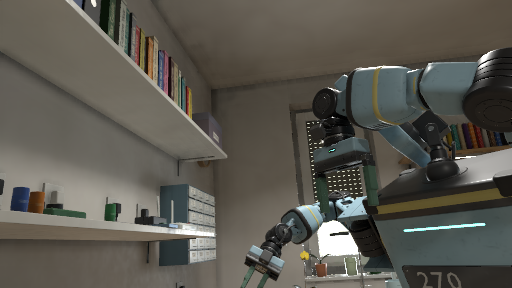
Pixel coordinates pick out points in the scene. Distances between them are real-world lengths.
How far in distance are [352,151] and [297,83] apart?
240.6 centimetres

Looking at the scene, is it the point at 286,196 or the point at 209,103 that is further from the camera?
the point at 209,103

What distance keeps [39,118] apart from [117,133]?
436 mm

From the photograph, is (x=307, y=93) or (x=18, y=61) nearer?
(x=18, y=61)

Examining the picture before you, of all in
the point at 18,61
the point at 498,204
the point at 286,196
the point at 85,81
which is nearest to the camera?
the point at 498,204

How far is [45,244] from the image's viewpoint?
1.018 m

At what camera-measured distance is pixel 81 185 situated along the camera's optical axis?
120.8 centimetres

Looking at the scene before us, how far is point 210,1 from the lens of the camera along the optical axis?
2.020m

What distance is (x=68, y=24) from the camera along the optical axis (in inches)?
33.04

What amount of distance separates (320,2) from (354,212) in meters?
1.534

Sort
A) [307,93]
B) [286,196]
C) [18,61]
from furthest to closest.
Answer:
[307,93] → [286,196] → [18,61]

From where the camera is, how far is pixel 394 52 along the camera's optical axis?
270.5 cm

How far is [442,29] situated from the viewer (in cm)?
244.4

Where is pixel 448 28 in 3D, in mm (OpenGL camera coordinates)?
(1343, 806, -2437)

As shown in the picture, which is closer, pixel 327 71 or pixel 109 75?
pixel 109 75

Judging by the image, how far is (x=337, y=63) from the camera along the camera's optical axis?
2.815 metres

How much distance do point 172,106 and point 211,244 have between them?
1063 mm

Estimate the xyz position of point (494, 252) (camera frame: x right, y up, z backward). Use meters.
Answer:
(0.461, -0.210, -0.674)

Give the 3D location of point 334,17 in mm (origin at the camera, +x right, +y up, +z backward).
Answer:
(503, 810, -2237)

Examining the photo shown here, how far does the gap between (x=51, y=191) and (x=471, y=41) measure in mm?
2878

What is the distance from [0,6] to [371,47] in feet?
7.777

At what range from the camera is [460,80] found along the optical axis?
1.718 feet

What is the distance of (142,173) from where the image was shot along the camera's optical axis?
1.663m
